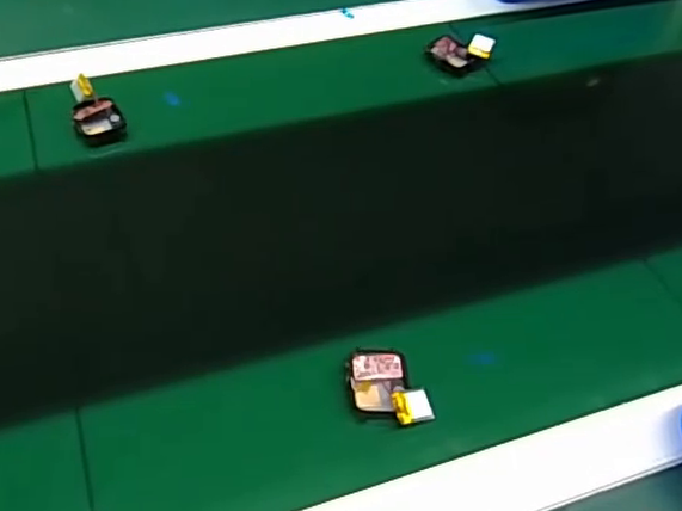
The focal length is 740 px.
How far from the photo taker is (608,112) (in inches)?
78.06

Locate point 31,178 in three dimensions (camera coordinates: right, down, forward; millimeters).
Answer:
(-242, -61, 553)

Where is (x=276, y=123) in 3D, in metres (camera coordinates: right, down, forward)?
(-0.058, -0.116, 0.628)

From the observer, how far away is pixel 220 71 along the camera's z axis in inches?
24.81

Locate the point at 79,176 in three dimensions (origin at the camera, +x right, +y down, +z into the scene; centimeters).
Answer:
(-21.0, -6.5, 57.1)

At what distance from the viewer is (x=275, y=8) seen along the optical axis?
0.707 m

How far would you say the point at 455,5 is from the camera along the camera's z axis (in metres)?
0.744

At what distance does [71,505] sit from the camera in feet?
1.337

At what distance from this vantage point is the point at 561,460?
53.1 cm

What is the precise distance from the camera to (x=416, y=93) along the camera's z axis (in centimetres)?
67.0

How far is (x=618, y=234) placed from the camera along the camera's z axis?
196.7cm

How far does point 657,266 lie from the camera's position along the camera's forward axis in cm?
57.5

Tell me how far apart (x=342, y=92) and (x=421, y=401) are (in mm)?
306
